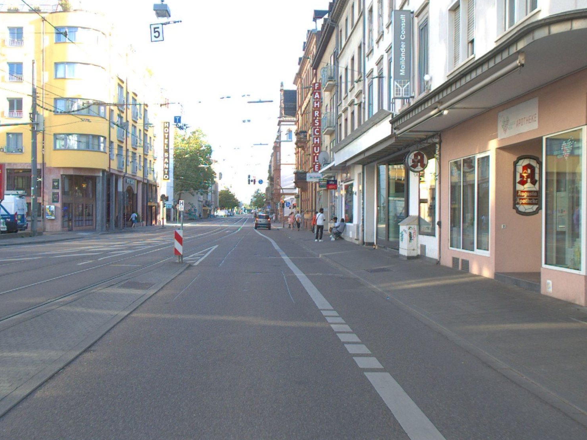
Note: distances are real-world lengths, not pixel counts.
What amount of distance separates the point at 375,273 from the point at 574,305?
23.1 feet

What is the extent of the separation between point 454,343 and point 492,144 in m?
7.36

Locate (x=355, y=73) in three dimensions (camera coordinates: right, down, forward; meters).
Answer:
(3.24, -7.29, 33.67)

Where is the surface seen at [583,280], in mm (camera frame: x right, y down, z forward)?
(4561, 911, 10349)

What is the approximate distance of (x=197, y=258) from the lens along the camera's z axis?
22.7 meters

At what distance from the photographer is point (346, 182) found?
36.7 metres

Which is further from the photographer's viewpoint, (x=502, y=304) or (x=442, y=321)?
(x=502, y=304)

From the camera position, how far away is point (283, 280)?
1486 cm

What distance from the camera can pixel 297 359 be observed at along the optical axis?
6.83 meters

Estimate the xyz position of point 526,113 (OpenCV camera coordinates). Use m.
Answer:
(4.43, -1.94, 12.43)

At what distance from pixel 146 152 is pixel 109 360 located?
227 feet

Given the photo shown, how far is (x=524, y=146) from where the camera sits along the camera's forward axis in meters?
14.0

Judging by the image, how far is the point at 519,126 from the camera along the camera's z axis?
41.8 feet

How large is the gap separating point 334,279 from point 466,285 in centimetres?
355

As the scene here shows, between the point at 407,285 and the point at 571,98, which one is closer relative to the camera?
the point at 571,98

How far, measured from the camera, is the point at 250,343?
7650mm

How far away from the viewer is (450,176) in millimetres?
17424

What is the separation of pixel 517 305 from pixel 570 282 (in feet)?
3.50

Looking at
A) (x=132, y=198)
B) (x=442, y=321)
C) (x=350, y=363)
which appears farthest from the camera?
(x=132, y=198)

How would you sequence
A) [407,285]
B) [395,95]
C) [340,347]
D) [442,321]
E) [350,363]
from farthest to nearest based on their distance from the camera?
1. [395,95]
2. [407,285]
3. [442,321]
4. [340,347]
5. [350,363]

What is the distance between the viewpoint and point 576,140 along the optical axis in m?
10.6

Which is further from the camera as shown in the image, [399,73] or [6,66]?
[6,66]

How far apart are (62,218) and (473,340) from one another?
4822cm
